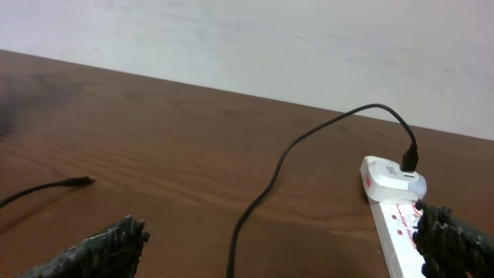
gripper to the socket at (397, 221): go left or go right? Use a full sentence.
Answer:
To grasp the socket at (397, 221), the jaws have to slide right.
How much further along its pointing direction must the tool tip go to reach the level of the socket at (397, 221)? Give it in meters. Use a full sentence.
Answer:
The fingertips would draw even with the socket at (397, 221) after a forward move of 0.165 metres.
